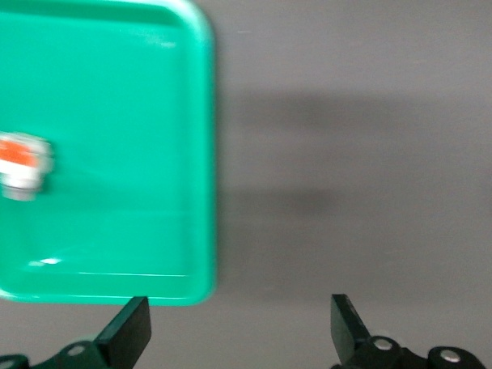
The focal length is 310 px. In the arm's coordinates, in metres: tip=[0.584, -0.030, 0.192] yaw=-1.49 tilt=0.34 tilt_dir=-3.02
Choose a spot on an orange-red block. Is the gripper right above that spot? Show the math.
Orange-red block: pixel (20, 166)
Going straight down, the gripper lands at: (248, 179)
Offset right in the image ≈ -0.218 m
Offset up in the image ≈ 0.032 m
Image right, in the arm's axes = (cos(yaw), sin(yaw)) = (cos(-1.49), sin(-1.49)) = (0.081, -0.997)
Image up, in the arm's axes = (-sin(yaw), cos(yaw)) = (0.997, 0.081)
Move = offset right * image right + offset up * image up = -0.218 * (0.081, -0.997) + 0.032 * (0.997, 0.081) = (0.014, 0.220) m
Goal = tip + move = (0.584, -0.030) + (0.014, 0.220) = (0.598, 0.190) m
Length of the move = sqrt(0.014^2 + 0.220^2) = 0.220 m
Lined up (within 0.02 m)? 0.220 >= 0.02, so no
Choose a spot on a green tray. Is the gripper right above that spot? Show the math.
Green tray: pixel (121, 96)
Going straight down, the gripper lands at: (248, 179)
Offset right in the image ≈ -0.120 m
Offset up in the image ≈ 0.091 m
Image right, in the arm's axes = (cos(yaw), sin(yaw)) = (cos(-1.49), sin(-1.49)) = (0.081, -0.997)
Image up, in the arm's axes = (-sin(yaw), cos(yaw)) = (0.997, 0.081)
Move = offset right * image right + offset up * image up = -0.120 * (0.081, -0.997) + 0.091 * (0.997, 0.081) = (0.081, 0.127) m
Goal = tip + move = (0.584, -0.030) + (0.081, 0.127) = (0.665, 0.097) m
Length of the move = sqrt(0.081^2 + 0.127^2) = 0.151 m
Lined up (within 0.02 m)? 0.151 >= 0.02, so no
